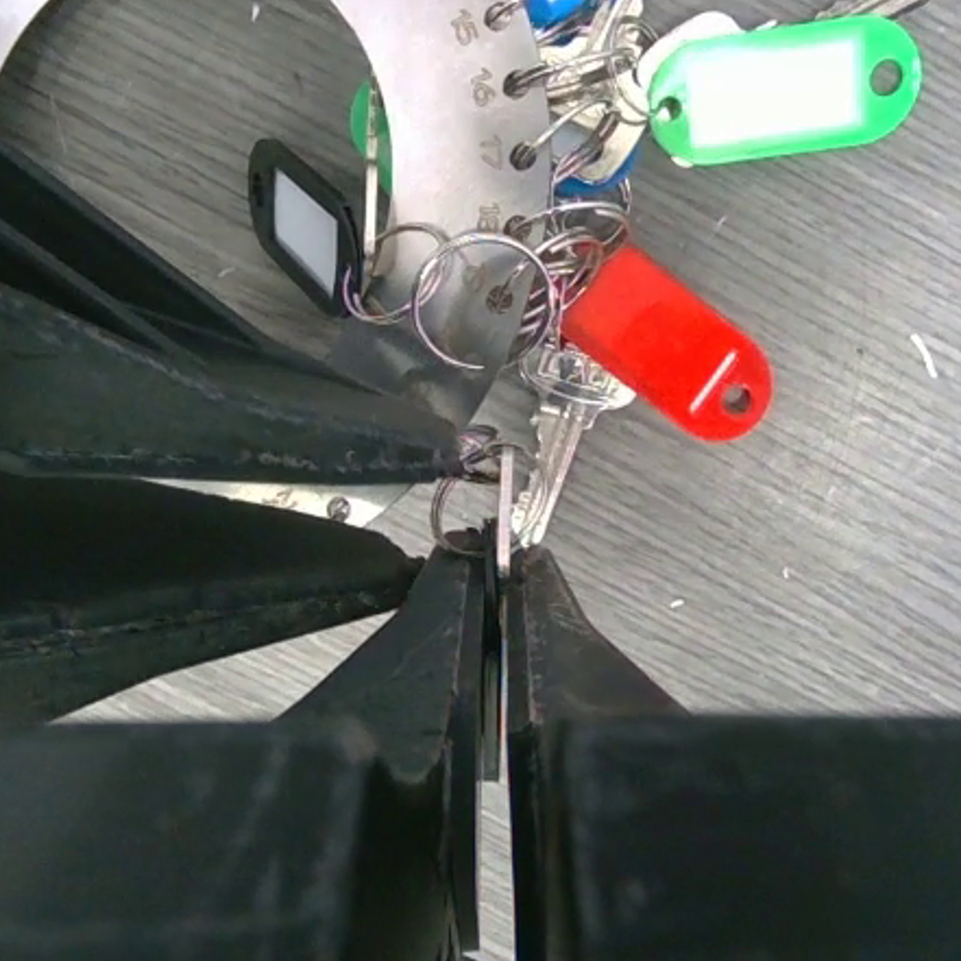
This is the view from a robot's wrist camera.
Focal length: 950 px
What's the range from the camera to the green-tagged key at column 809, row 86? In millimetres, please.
around 160 mm
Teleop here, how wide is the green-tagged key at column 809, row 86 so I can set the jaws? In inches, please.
around 0.8 in
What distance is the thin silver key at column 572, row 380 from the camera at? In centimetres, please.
around 17.4 cm
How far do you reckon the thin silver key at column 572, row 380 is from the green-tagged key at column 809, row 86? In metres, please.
around 0.065 m
